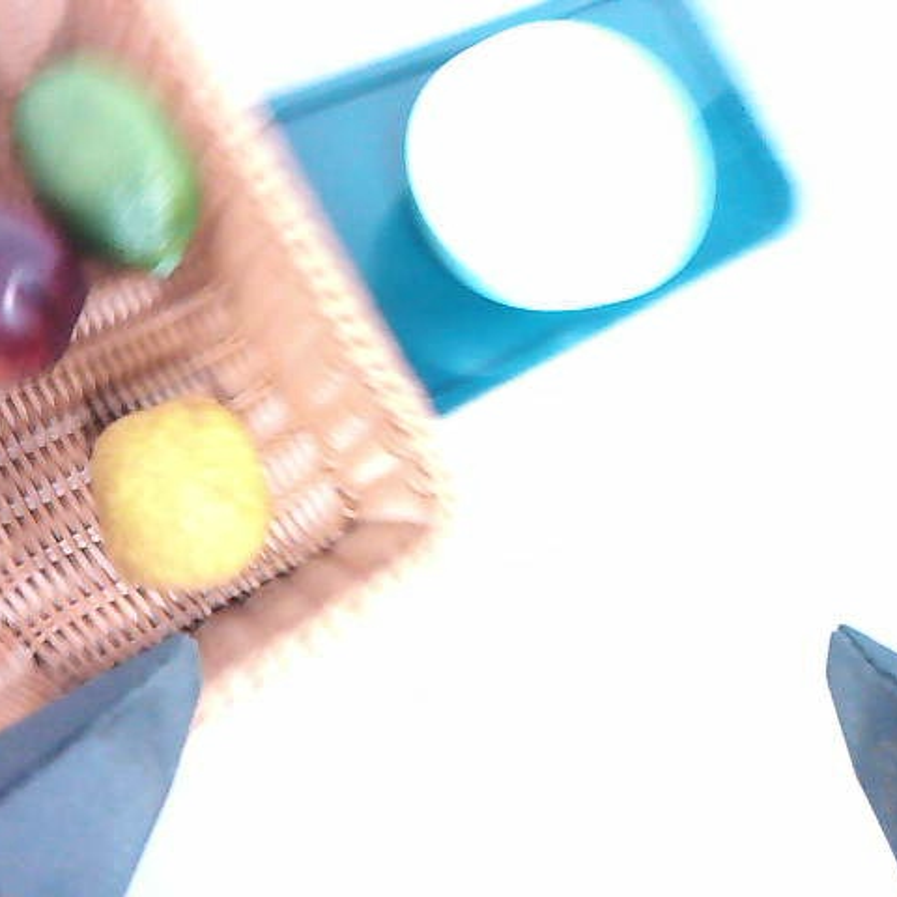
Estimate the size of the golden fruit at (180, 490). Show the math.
Physical size ≈ 6.8 cm
Edge pixels: (159, 404), (205, 587)
Size in pixels = sqrt((205 - 159)^2 + (587 - 404)^2) = 189 px
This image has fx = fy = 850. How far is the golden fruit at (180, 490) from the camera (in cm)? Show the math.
Distance = focal length * physical size / size in pixels = 850 * 6.8 / 189 = 30.6 cm
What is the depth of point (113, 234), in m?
0.314
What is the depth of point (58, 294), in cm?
30.3
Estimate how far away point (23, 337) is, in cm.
29.6
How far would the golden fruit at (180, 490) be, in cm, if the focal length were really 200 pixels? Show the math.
Distance = focal length * physical size / size in pixels = 200 * 6.8 / 189 = 7.2 cm
